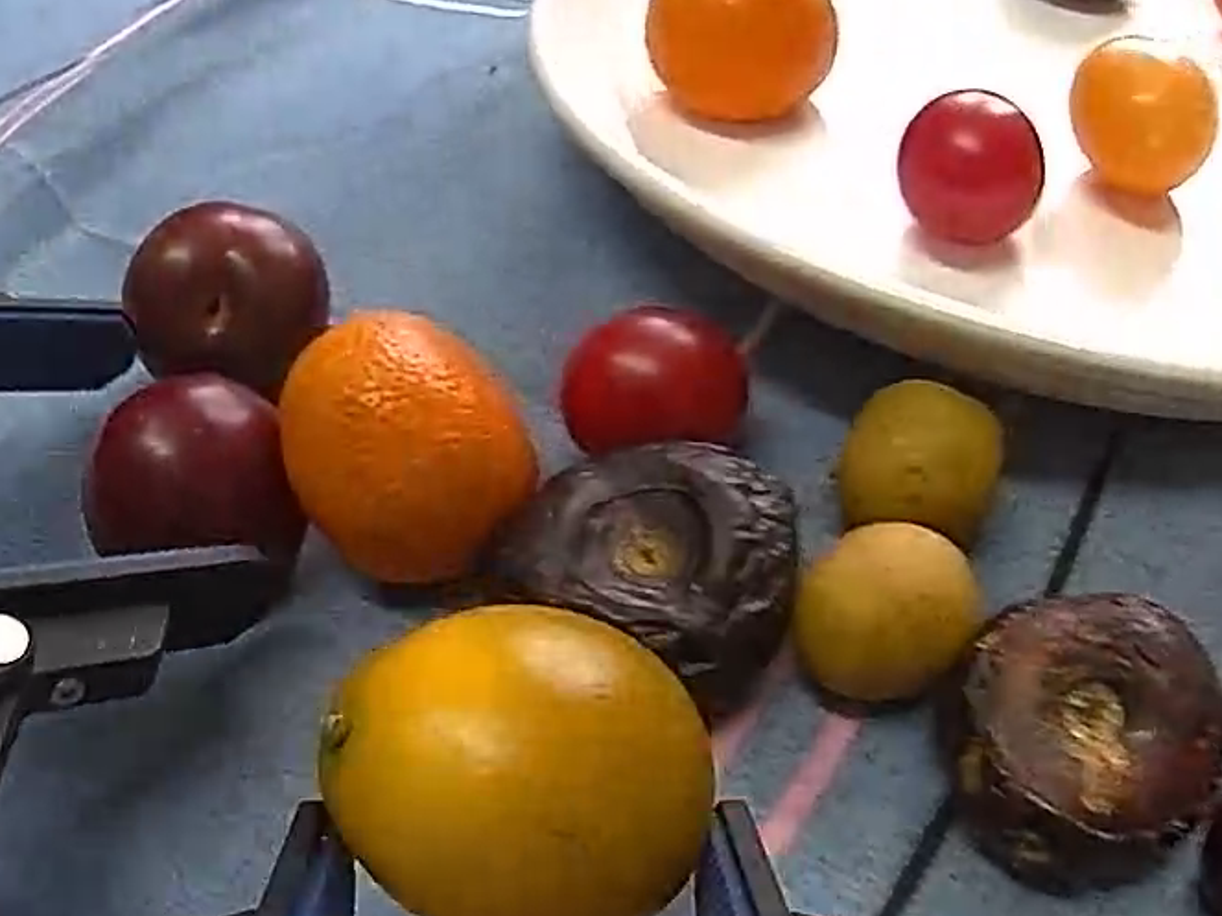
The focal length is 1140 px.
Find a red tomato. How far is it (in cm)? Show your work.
Location: (658, 369)
Edges: (561, 386), (746, 367)
Size in pixels = √((746 - 561)² + (386 - 367)²) = 186 px
Real size ≈ 3.0 cm
Depth = focal length × real size / size in pixels = 1140 × 3.0 / 186 = 18.4 cm
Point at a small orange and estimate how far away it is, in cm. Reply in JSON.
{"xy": [740, 19], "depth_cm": 22.4}
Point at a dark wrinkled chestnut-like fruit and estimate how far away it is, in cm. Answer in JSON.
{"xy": [1088, 710], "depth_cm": 13.5}
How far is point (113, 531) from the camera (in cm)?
17.5
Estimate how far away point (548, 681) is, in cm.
10.7
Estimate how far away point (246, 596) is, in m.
0.165
